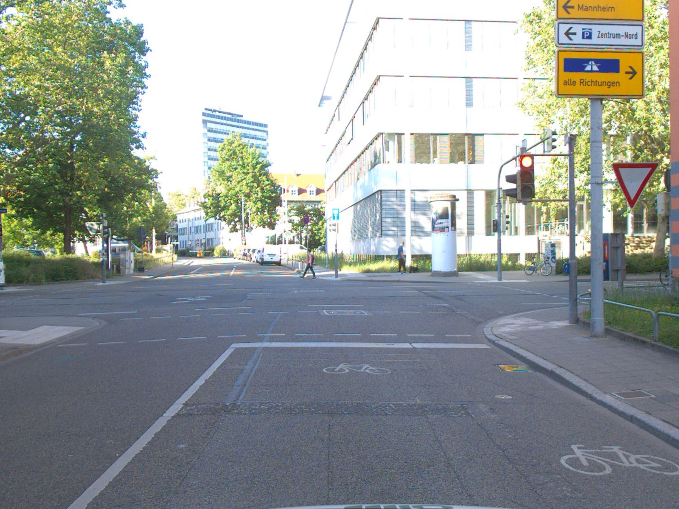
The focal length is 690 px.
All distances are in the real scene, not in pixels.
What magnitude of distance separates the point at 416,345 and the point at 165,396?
5056mm

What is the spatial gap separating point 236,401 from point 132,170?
38075 millimetres

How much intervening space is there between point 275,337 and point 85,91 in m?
24.4

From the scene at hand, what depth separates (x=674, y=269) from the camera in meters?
11.7

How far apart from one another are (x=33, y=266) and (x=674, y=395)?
1317 inches

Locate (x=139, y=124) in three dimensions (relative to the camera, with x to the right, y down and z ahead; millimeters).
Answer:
(-11457, -7149, 39707)

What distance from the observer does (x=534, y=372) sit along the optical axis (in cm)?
897

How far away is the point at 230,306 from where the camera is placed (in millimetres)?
18808

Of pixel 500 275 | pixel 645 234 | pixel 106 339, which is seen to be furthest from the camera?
pixel 645 234

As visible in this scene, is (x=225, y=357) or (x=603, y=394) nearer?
(x=603, y=394)

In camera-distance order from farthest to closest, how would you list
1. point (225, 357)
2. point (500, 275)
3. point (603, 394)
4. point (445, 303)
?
1. point (500, 275)
2. point (445, 303)
3. point (225, 357)
4. point (603, 394)

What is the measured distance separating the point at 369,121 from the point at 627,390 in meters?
44.5

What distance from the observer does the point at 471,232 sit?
4767 centimetres

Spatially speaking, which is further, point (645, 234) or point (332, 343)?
point (645, 234)

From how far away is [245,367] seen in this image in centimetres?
911

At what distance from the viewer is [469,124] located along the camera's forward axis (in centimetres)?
4750

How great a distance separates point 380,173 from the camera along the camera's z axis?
154ft

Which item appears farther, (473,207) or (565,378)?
(473,207)

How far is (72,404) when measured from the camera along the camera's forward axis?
294 inches

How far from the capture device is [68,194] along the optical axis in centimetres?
4440

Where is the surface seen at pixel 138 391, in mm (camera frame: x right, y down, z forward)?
(-2272, 1472, 7830)

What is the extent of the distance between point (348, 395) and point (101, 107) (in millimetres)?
29594

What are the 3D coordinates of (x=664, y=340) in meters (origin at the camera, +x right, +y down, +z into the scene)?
(4.68, 1.19, 9.72)
